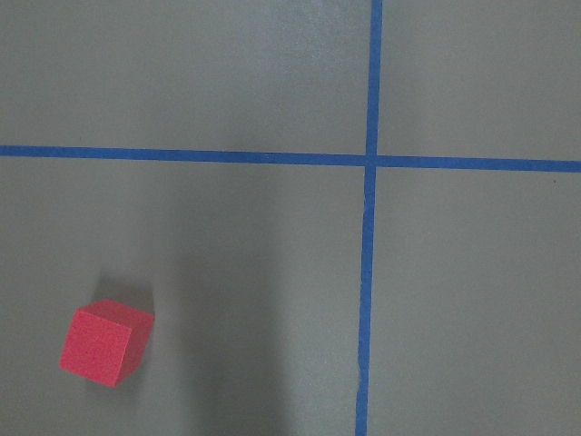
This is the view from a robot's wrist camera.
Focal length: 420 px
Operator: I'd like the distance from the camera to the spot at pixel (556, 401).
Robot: 36.6 centimeters.
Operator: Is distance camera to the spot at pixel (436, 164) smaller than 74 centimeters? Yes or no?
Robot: Yes.
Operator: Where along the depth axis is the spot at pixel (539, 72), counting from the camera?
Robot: 36.8 centimeters.
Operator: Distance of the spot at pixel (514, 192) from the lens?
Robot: 36.9 centimeters.
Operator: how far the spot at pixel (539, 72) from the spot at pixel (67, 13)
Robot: 43.3 centimeters.
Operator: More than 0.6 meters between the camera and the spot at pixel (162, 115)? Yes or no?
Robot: No.
